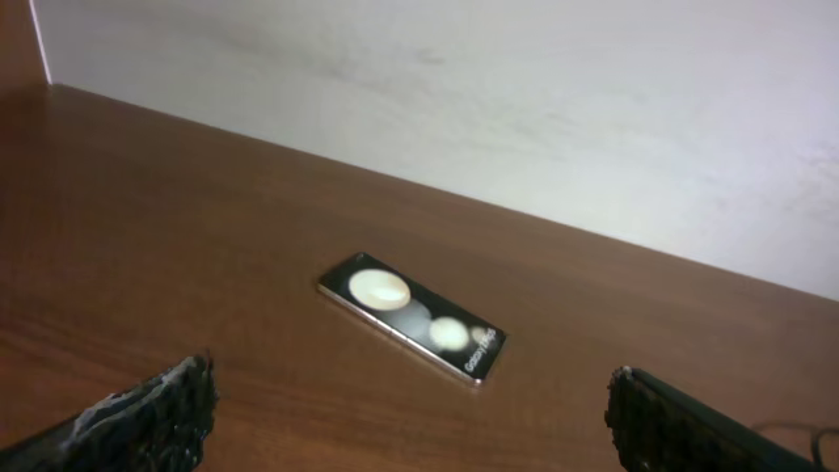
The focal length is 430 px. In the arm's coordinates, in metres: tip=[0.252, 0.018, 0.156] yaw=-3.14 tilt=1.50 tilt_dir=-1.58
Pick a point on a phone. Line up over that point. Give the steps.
Phone: at (459, 340)
Spot straight below the gripper: below the picture
Error right in the picture ≈ 0.073 m
Error up in the picture ≈ 0.200 m
Picture right, in the arm's axes = (cos(yaw), sin(yaw)) = (cos(-3.14), sin(-3.14)) = (-1.000, -0.002)
Picture up, in the arm's axes = (-sin(yaw), cos(yaw)) = (0.002, -1.000)
Move = error right × picture right + error up × picture up = 0.073 × (-1.000, -0.002) + 0.200 × (0.002, -1.000) = (-0.073, -0.200) m
New position = tip + move = (0.252, 0.018) + (-0.073, -0.200) = (0.179, -0.182) m
Distance to move = √((-0.073)² + (-0.200)²) = 0.213 m
Lined up before the move (within 0.02 m)? 0.213 ≥ 0.02, so no
